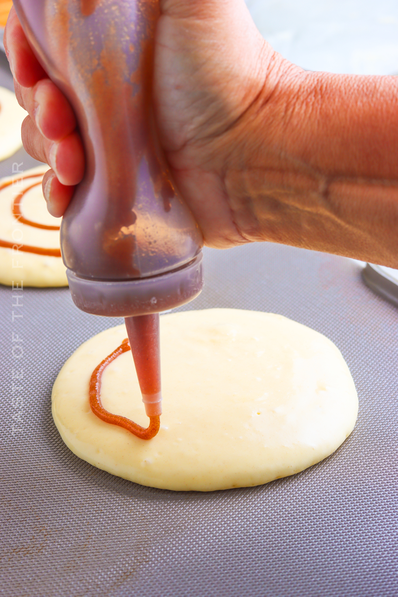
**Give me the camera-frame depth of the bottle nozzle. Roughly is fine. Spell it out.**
twenty-four centimetres

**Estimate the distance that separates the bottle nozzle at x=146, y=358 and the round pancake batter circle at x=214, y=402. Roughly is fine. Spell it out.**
nine centimetres

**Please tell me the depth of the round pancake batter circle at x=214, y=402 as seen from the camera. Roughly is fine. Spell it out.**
thirty-two centimetres

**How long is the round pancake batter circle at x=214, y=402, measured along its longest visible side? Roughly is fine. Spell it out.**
fourteen centimetres

